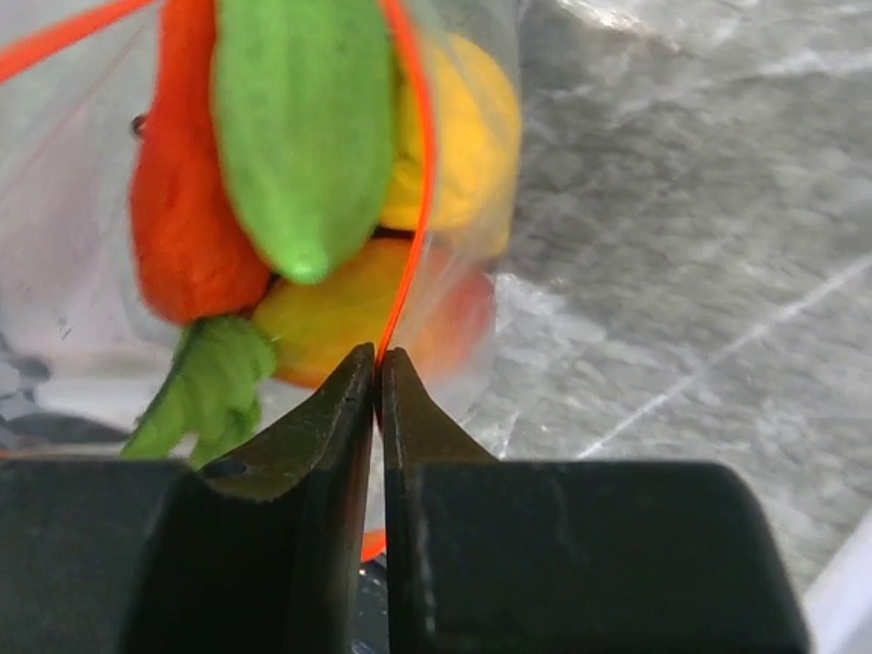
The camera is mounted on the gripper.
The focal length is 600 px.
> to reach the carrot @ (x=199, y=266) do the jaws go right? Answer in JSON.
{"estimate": false}
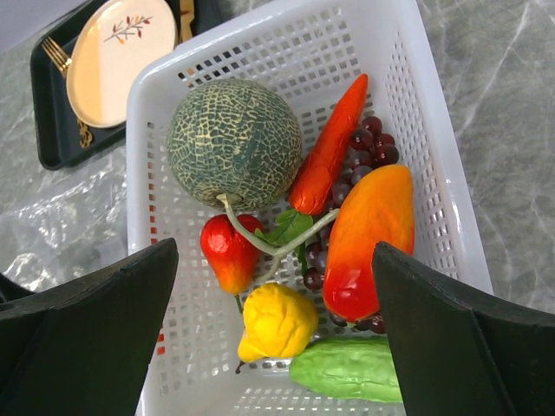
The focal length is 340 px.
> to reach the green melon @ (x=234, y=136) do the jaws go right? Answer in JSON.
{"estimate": false}
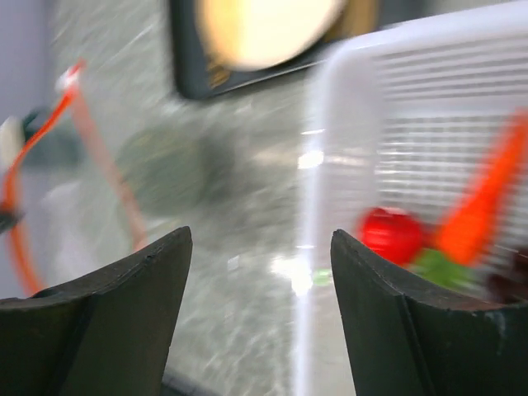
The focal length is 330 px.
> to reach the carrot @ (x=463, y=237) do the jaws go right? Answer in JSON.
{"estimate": true}
